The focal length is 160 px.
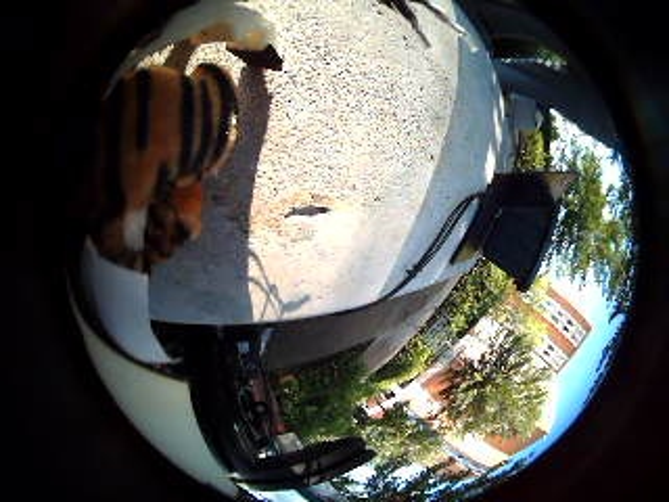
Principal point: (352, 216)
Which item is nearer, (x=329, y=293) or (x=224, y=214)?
(x=224, y=214)

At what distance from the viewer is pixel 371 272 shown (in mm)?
177

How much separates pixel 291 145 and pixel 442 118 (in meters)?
0.147

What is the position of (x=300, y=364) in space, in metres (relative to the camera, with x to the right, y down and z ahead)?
(-0.494, 1.338, 1.210)

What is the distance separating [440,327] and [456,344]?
3.482 feet

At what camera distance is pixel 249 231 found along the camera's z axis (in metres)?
0.085

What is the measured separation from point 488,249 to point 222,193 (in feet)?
3.105

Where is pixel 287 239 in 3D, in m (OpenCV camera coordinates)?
(-0.042, 0.006, 0.102)

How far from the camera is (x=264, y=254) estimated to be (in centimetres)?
9.7

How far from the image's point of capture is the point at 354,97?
0.250 ft

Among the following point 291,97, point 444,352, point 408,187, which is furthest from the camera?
point 444,352

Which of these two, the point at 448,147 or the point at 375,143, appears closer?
the point at 375,143

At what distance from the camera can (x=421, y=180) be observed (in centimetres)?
14.6

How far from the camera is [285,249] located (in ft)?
0.343

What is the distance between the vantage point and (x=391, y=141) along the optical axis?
0.106m

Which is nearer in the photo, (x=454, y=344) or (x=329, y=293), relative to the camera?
(x=329, y=293)

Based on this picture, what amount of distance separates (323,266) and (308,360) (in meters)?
1.729

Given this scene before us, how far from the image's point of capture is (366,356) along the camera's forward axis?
7.350 ft

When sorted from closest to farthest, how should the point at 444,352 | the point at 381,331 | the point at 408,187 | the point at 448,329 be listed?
the point at 408,187, the point at 381,331, the point at 448,329, the point at 444,352

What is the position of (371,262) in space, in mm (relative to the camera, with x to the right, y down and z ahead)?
(23, 35, 167)

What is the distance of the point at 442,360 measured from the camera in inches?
144.19

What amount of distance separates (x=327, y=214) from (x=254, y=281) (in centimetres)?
7.4

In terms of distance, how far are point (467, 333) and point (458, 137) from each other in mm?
5422
